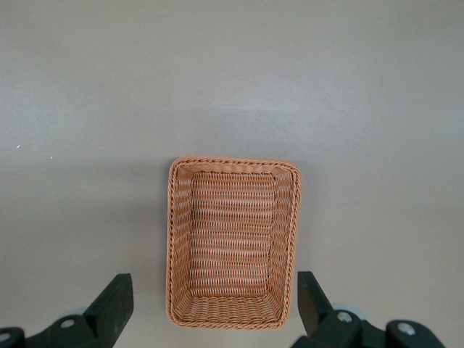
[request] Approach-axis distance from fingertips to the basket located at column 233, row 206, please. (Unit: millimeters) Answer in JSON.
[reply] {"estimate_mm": 411}
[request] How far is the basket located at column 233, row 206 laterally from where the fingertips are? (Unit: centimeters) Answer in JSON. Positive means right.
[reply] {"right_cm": 1.3}
